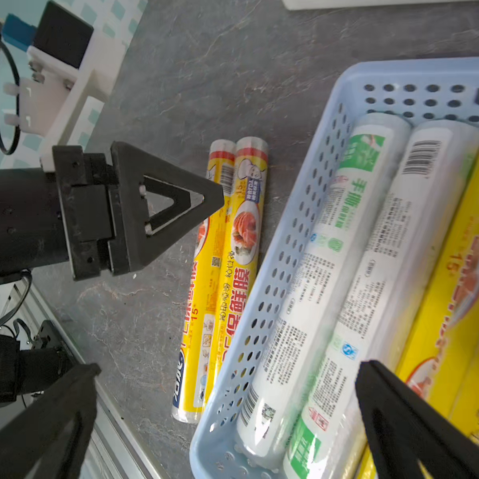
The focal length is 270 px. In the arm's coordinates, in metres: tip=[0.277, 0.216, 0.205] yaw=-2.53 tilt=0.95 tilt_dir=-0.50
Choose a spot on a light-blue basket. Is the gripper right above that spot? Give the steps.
Light-blue basket: pixel (452, 88)
Spot straight below the gripper: (327, 360)
Error right in the image ~ 0.117 m
Error up in the image ~ 0.178 m
Image right, in the arm's axes = (cos(yaw), sin(yaw)) = (cos(-2.53), sin(-2.53)) = (-0.819, -0.574)
Image up, in the arm's axes = (-sin(yaw), cos(yaw)) = (0.574, -0.819)
Move = error right * image right + error up * image up = 0.117 * (-0.819, -0.574) + 0.178 * (0.574, -0.819) = (0.006, -0.213) m
New position = tip + move = (0.277, 0.216) + (0.006, -0.213) = (0.283, 0.003) m
Distance to move = sqrt(0.006**2 + (-0.213)**2) = 0.213 m
Lined up (within 0.02 m)? 0.213 >= 0.02, so no
